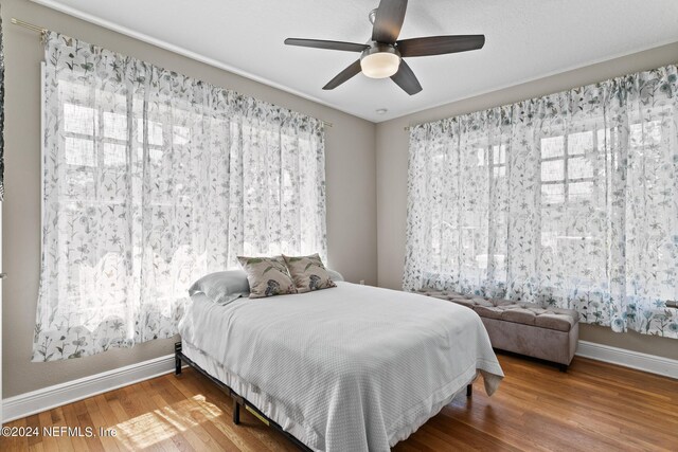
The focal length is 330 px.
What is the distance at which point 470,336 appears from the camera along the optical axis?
2.22 meters

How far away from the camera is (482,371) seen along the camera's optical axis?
7.67 feet

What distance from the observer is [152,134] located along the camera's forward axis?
274cm

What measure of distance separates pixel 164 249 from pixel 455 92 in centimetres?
351

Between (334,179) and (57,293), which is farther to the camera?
(334,179)

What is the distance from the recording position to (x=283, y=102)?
3.79 metres

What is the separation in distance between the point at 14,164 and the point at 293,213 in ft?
7.53

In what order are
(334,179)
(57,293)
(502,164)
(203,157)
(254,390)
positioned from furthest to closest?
(334,179)
(502,164)
(203,157)
(57,293)
(254,390)

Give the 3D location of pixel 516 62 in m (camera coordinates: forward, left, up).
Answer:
(3.17, -1.70, 1.56)

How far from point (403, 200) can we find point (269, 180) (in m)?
2.03

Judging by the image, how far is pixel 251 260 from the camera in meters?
2.96

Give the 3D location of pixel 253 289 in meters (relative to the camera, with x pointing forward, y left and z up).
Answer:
(2.75, 0.71, -0.53)

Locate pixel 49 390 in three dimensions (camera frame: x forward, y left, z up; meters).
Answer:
(2.32, 2.03, -1.15)

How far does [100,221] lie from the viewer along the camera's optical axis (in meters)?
2.46

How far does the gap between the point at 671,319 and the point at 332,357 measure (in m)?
3.07

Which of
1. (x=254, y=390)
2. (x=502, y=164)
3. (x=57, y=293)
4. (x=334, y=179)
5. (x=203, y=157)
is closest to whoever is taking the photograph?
(x=254, y=390)

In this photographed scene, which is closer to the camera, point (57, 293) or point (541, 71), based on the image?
point (57, 293)

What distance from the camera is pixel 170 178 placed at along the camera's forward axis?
2820 millimetres

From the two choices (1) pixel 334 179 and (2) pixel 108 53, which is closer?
(2) pixel 108 53

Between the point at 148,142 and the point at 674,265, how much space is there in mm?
4486

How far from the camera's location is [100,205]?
96.9 inches

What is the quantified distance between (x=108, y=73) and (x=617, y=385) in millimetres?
4700

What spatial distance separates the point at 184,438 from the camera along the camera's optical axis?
6.60ft
